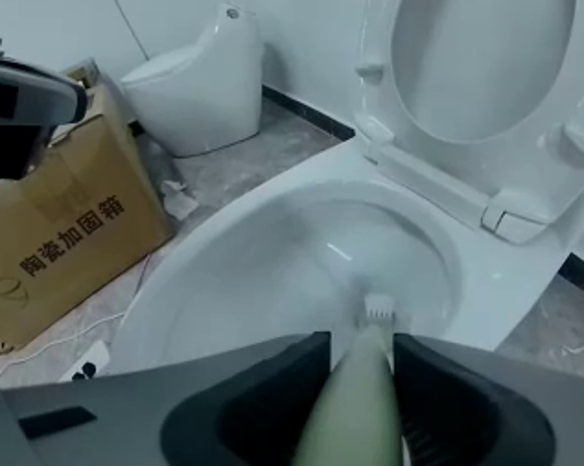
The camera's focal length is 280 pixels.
**How far away does the bowl near (264, 260) sit from the point where this was shot?**
0.428 m.

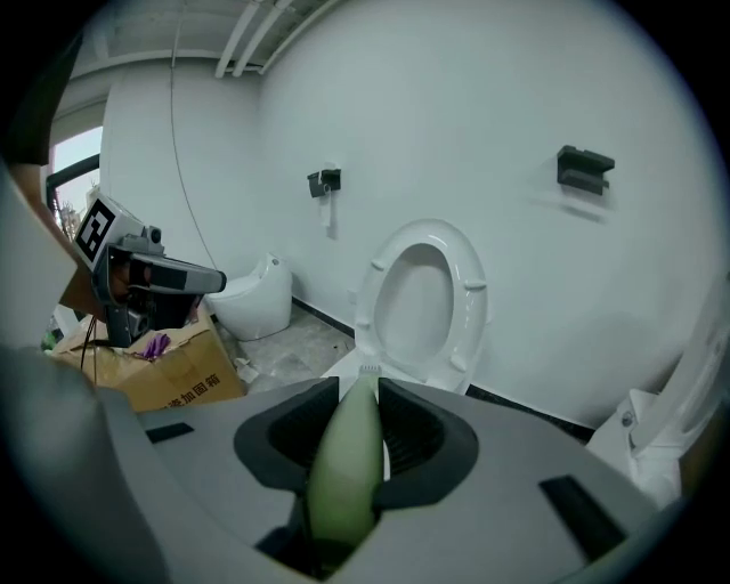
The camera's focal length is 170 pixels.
**How far away does the raised seat near (470, 307) sit from the point where this was shot?**
0.338 m.

